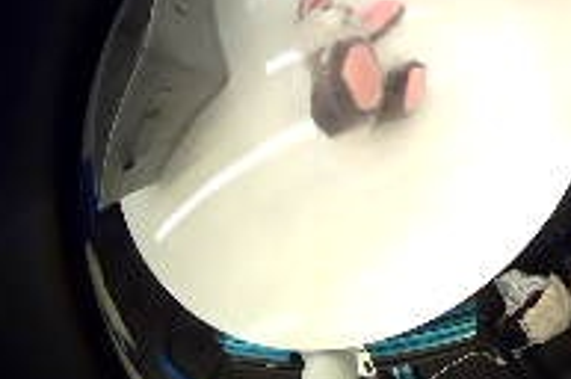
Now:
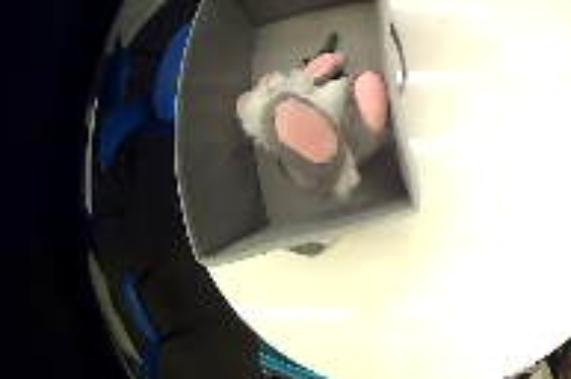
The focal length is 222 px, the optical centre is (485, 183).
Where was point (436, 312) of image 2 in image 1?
[298, 226]
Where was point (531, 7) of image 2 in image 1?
out of view
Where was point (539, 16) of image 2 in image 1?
out of view
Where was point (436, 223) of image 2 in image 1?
[257, 103]
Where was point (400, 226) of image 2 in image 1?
[225, 124]
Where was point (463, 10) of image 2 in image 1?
out of view
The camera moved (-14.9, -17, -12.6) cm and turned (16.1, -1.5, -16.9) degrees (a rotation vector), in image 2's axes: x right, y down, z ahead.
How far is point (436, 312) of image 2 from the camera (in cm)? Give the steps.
Match in image 1: (298, 226)
Lens distortion: too large to triangulate
Estimated depth ≈ 32.9 cm
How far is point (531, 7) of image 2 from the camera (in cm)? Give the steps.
Match in image 1: out of view, so can't triangulate
Estimated depth ≈ 37.3 cm
